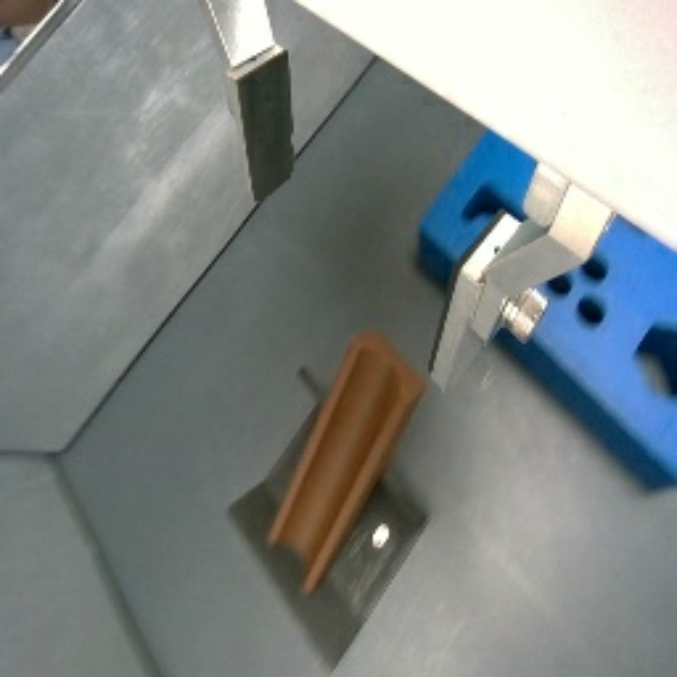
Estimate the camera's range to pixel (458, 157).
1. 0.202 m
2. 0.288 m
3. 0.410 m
3. 0.410 m
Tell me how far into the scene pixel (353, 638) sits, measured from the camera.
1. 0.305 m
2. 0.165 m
1. 0.305 m
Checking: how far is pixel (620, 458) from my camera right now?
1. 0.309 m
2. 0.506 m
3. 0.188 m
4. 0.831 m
1. 0.309 m
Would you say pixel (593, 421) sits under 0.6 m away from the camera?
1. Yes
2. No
1. Yes
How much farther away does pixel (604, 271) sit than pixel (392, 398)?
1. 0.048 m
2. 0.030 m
1. 0.048 m
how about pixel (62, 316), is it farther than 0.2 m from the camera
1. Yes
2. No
1. Yes
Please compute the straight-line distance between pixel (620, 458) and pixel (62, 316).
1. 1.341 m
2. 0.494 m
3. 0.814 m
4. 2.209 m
2. 0.494 m
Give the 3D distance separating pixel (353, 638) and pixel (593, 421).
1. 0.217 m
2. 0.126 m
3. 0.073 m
1. 0.217 m
